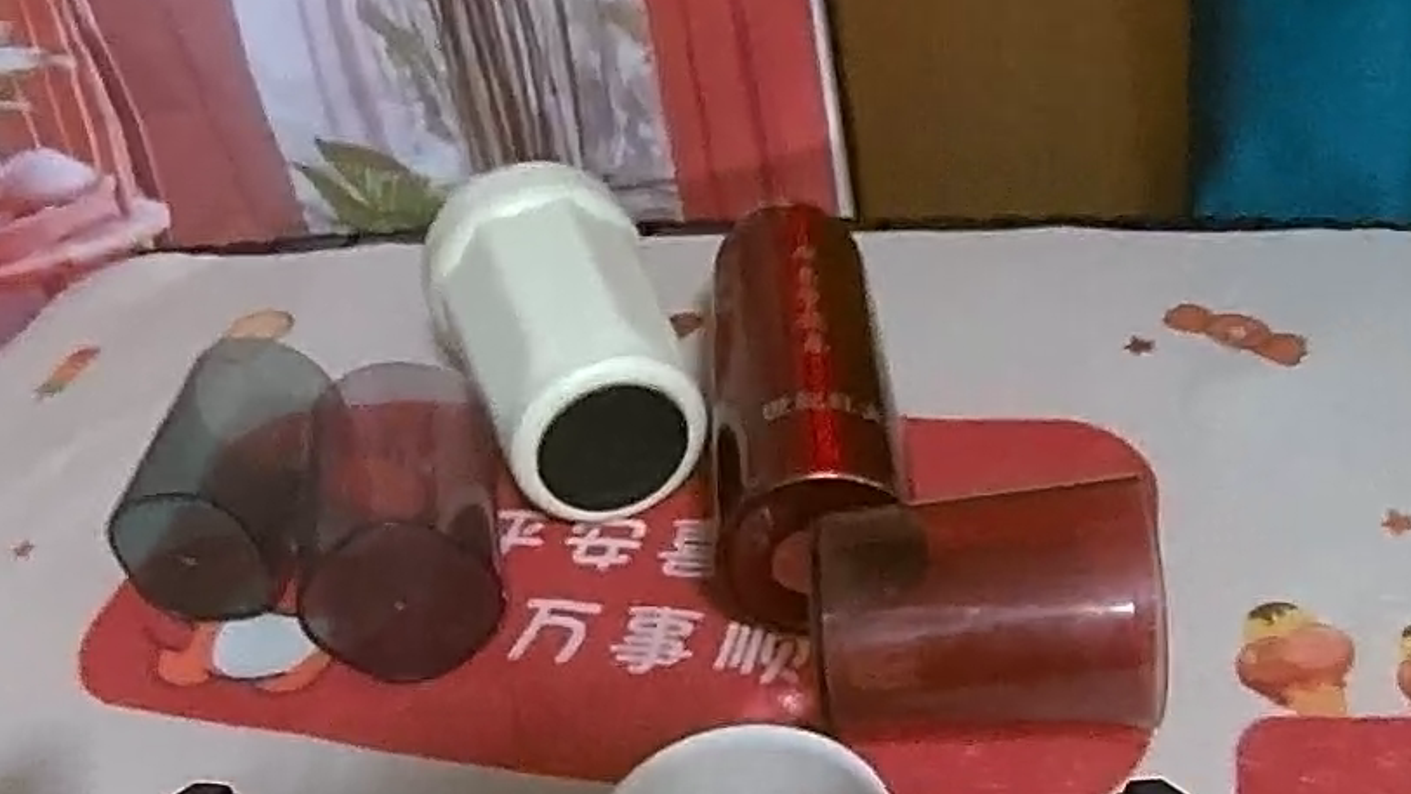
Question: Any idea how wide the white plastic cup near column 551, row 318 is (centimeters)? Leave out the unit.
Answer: 7.0

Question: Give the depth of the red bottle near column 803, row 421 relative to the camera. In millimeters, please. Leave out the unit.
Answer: 384

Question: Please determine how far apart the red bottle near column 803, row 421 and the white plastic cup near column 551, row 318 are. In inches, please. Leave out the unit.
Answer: 3.9

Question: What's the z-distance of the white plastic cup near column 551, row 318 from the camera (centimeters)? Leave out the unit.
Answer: 43.1

